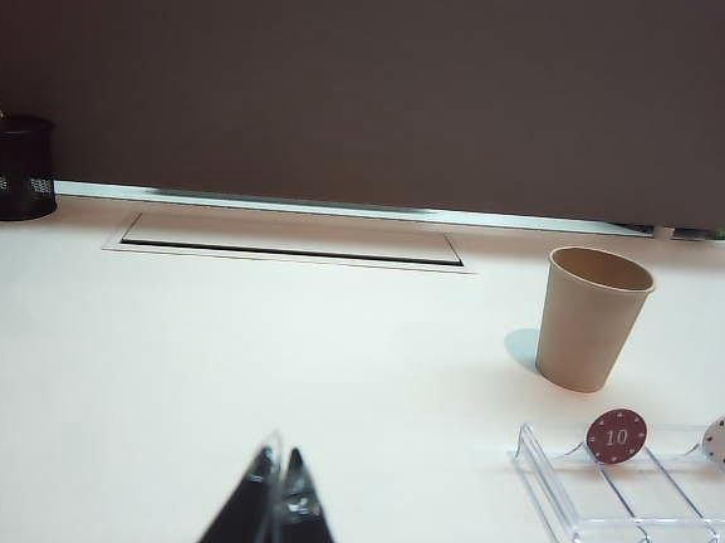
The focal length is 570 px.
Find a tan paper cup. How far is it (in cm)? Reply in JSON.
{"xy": [597, 290], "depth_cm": 39.3}
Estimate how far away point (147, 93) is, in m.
0.65
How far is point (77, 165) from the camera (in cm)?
68.3
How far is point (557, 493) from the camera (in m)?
0.34
